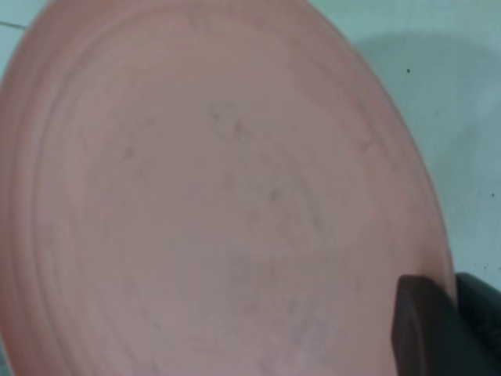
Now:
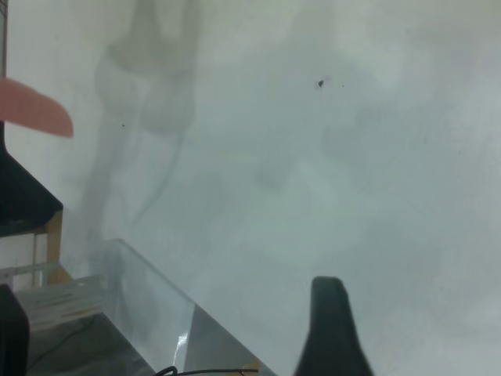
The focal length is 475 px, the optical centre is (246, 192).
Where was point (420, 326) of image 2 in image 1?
out of view
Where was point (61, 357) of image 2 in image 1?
out of view
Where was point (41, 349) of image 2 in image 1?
out of view
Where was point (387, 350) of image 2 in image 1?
out of view
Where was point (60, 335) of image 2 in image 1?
out of view
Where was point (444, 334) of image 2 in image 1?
out of view
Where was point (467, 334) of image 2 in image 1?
out of view
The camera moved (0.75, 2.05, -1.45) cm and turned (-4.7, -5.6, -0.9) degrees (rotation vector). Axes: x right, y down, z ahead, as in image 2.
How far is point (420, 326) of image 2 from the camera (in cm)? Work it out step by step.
In image 1: out of view, so can't triangulate
Depth ~ 29.6 cm
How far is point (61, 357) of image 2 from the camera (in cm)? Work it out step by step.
In image 1: out of view, so can't triangulate
Depth ~ 130.0 cm
